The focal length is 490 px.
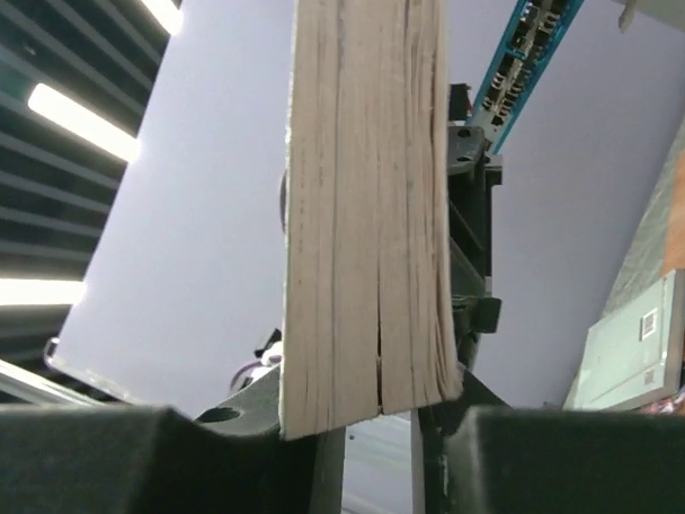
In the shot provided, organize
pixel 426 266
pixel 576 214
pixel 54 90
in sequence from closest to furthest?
pixel 426 266 → pixel 576 214 → pixel 54 90

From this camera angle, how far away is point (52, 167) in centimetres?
355.4

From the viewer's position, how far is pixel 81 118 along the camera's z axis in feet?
11.375

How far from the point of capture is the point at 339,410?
72mm

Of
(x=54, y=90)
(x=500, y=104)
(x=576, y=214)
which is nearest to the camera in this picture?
(x=500, y=104)

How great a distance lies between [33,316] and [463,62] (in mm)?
3912

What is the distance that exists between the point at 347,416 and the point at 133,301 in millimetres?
1020

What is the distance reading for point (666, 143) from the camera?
77.4 cm

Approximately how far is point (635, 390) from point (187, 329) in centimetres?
77.8

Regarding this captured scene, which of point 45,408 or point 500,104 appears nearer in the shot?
point 45,408

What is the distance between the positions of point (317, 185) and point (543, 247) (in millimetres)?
799

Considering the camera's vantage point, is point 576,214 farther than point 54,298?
No

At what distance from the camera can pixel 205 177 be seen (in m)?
0.969

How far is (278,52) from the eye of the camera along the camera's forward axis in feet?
3.092

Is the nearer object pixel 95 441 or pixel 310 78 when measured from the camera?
pixel 95 441

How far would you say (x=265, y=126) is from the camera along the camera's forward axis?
3.096ft

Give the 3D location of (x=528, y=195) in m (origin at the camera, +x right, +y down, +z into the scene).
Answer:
(0.318, -0.105, 0.801)

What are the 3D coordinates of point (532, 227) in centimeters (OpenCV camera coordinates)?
(32.3, -5.1, 80.0)

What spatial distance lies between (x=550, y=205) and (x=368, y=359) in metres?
0.808

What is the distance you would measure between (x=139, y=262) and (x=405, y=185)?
1006 millimetres

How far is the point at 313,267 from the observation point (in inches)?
2.97

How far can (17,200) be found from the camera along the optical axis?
11.213ft

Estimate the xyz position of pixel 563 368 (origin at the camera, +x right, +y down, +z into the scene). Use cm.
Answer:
(37.8, 19.0, 79.4)
